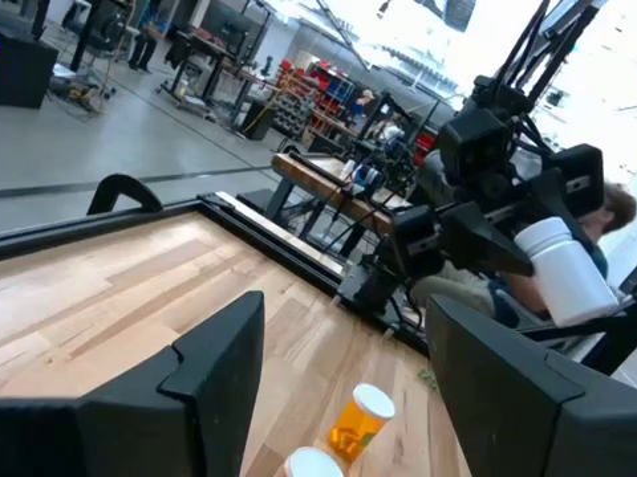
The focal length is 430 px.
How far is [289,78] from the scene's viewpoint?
509.7cm

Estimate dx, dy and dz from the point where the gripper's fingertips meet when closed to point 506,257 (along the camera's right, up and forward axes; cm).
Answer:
(13.4, 0.5, 21.8)

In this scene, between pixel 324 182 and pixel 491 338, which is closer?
pixel 491 338

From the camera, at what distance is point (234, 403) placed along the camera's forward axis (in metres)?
0.079

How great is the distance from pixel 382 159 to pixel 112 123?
3.376m

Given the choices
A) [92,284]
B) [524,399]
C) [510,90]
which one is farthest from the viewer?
[92,284]

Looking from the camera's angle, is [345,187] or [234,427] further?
[345,187]

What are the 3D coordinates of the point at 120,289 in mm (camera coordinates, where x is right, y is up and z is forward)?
(-232, -60, 497)

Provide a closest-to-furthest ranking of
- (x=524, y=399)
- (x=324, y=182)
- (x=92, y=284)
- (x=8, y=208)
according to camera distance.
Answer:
(x=524, y=399) → (x=92, y=284) → (x=324, y=182) → (x=8, y=208)

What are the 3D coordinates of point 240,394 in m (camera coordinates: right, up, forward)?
(-0.015, -0.030, 0.083)

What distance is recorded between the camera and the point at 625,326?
2.112 ft

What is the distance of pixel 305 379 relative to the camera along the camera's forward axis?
0.523 metres

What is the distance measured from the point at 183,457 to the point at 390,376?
0.617 metres

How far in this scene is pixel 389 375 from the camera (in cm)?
63.6

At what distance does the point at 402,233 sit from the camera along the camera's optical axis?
0.378 metres

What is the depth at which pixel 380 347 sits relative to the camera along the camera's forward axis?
70.2 centimetres

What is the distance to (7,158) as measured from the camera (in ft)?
8.677

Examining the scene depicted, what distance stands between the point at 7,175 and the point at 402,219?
111.62 inches

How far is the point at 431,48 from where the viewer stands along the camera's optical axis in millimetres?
4942

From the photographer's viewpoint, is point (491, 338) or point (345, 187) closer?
point (491, 338)

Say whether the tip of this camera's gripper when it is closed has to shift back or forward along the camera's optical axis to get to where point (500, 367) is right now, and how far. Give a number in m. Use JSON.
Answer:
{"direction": "back", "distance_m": 0.036}

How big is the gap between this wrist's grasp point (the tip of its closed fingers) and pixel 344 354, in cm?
53.6

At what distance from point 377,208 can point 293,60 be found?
3.866 meters

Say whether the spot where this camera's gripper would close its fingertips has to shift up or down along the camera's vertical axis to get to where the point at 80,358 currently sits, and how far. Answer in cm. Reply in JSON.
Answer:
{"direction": "down", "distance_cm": 8.8}

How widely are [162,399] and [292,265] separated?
2.455ft

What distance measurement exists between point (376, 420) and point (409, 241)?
179 mm

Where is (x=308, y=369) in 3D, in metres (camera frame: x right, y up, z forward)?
(-0.013, -0.166, 0.545)
